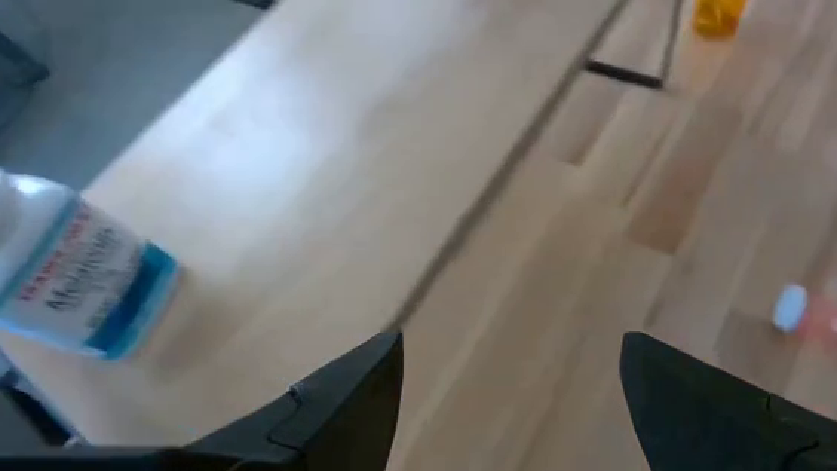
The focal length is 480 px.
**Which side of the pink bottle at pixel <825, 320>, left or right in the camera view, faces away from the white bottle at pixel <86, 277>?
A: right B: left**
A: right

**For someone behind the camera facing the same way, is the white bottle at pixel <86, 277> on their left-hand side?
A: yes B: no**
A: yes

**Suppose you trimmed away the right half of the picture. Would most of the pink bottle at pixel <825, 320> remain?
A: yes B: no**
B: no

